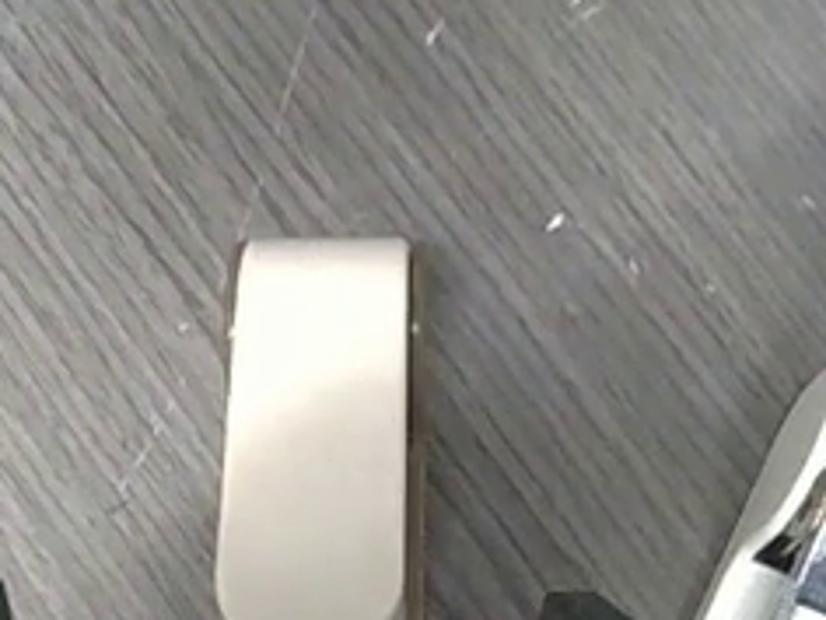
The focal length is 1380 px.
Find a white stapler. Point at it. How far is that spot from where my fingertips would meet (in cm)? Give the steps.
Where the fingertips would meet: pixel (268, 619), depth ≈ 14.9 cm
White stapler: pixel (320, 579), depth ≈ 17.0 cm
Ahead = object depth - fingertip depth = 17.0 - 14.9 = 2.1 cm
Right of the fingertips ≈ 0.6 cm
Down from the fingertips ≈ -0.2 cm
Straight-line distance = √(ahead² + right² + down²) = √(2.1² + 0.6² + (-0.2)²) = 2.2 cm
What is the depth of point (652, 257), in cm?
20.4
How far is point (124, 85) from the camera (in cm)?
21.5
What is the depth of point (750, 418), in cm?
20.1
